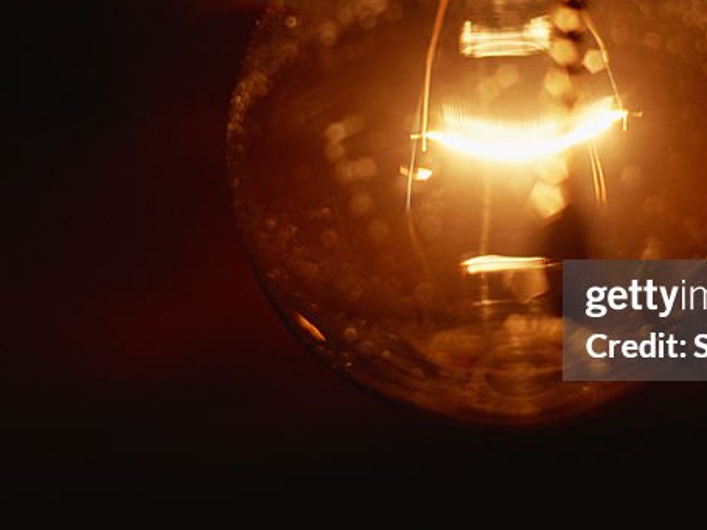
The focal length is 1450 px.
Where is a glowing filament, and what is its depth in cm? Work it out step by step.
Location: (524, 134)
Opposite edges: (428, 140), (626, 117)
Apparent span = √((626 − 428)² + (140 − 117)²) = 199 px
True span ≈ 2.1 cm
Depth = focal length × true span ÷ apparent span = 1450 × 2.1 ÷ 199 = 15.3 cm
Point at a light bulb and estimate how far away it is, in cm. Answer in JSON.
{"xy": [465, 70], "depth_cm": 15.5}
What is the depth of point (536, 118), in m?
0.152
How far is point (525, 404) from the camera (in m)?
0.157
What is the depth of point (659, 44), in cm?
15.6
